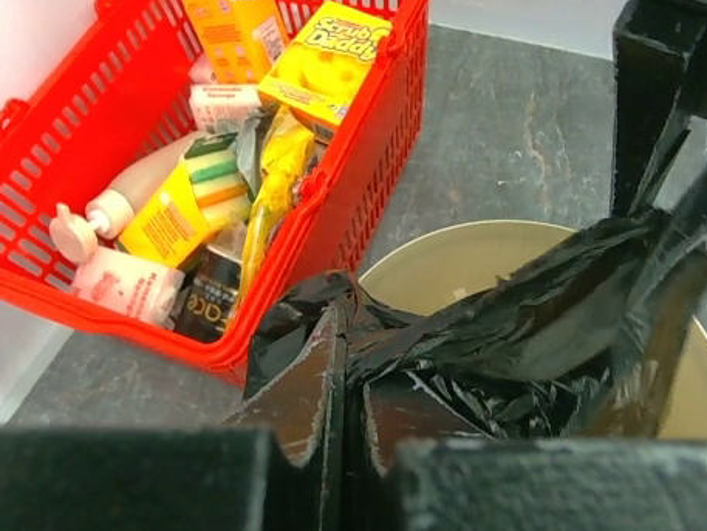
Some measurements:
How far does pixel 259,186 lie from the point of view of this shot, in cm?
approximately 59.1 centimetres
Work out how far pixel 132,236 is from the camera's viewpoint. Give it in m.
approximately 0.603 metres
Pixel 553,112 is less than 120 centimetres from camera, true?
yes
